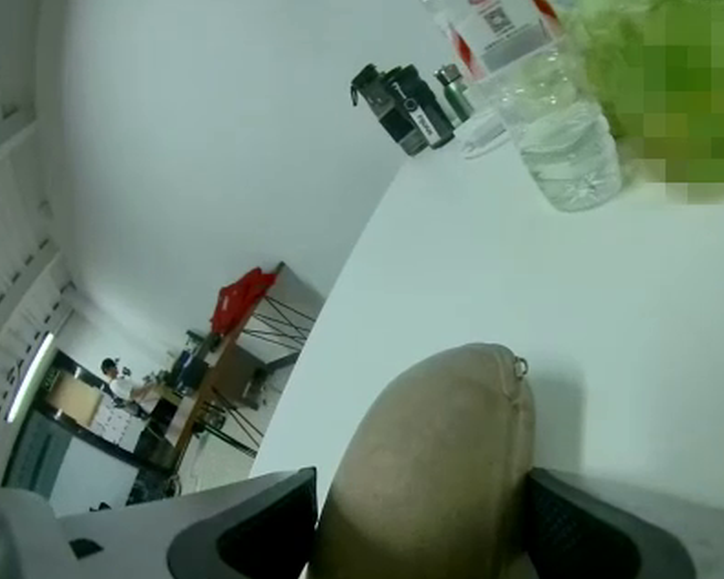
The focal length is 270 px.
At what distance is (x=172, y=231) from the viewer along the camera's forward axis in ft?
5.059

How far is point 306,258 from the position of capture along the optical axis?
143.4 cm

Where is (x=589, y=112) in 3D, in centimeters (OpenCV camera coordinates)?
(12.5, -11.2, 11.8)

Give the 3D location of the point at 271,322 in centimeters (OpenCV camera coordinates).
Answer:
(-66.3, 22.7, 200.7)

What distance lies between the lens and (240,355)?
2.645 m

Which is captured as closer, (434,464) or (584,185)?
(434,464)

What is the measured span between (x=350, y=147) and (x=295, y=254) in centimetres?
64.5

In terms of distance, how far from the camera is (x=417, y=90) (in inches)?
20.60

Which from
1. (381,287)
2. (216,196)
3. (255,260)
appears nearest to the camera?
(381,287)

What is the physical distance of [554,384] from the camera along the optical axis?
0.105 m

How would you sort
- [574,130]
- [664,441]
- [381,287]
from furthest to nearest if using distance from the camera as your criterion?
1. [381,287]
2. [574,130]
3. [664,441]

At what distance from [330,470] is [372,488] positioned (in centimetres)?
13.1

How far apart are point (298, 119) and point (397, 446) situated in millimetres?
1100

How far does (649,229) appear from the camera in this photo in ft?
0.361

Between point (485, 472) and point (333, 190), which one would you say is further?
point (333, 190)

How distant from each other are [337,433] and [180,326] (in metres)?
2.929

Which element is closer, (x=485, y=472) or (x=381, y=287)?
(x=485, y=472)

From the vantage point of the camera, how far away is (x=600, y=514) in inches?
1.63

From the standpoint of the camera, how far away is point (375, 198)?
1080 millimetres

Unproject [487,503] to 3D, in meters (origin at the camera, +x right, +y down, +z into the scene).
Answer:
(0.038, 0.068, 0.065)

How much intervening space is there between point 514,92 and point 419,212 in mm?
252

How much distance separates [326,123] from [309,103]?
0.286 feet

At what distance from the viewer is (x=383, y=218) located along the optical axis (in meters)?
0.499
